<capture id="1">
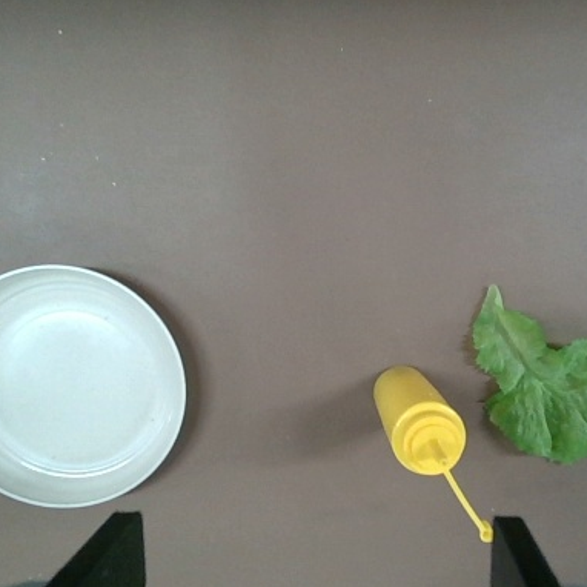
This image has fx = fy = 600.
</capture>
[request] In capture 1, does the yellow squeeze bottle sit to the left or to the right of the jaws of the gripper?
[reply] right
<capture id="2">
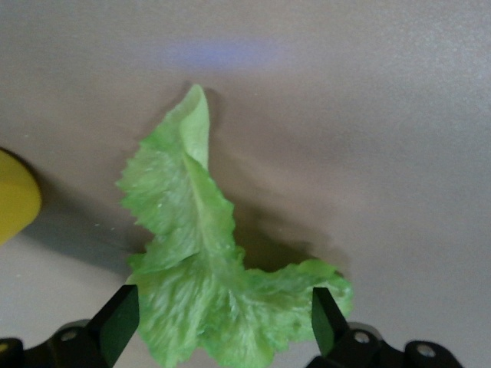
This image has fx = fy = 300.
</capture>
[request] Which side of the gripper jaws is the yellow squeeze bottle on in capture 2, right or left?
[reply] left
